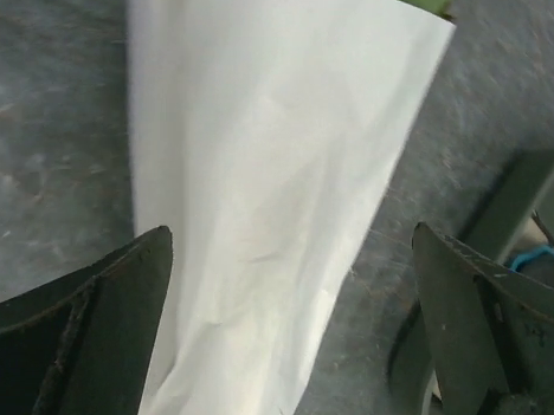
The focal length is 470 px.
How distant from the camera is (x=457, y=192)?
0.451 meters

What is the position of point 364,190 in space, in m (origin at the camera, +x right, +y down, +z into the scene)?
(0.058, -0.011, 0.307)

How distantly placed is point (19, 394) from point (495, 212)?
1.492 feet

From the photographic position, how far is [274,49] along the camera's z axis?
0.243m

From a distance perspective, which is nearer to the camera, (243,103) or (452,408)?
(452,408)

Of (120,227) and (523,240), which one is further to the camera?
(523,240)

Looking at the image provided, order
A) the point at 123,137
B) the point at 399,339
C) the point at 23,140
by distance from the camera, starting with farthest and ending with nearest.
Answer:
the point at 399,339 → the point at 123,137 → the point at 23,140

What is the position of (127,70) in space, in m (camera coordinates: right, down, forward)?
(-0.093, -0.085, 0.287)

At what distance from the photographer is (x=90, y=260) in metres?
0.294

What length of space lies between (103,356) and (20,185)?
20.5 cm

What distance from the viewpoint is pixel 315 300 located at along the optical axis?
303mm

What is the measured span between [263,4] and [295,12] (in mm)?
18

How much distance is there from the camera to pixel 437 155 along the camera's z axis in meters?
0.431

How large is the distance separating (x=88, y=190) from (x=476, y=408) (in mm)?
250

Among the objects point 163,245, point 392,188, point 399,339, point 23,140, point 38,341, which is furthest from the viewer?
point 399,339

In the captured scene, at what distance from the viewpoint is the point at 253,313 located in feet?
0.943

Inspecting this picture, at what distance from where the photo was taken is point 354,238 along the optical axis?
0.316 metres

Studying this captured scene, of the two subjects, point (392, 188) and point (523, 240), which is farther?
point (523, 240)

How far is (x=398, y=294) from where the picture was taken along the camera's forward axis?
0.431 m

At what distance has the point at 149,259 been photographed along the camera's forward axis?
5.22 inches

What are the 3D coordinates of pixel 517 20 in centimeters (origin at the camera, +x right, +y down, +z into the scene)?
(25.3, -19.6, 46.3)

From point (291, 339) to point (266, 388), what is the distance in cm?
3.4

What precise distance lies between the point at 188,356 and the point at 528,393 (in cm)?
22.8
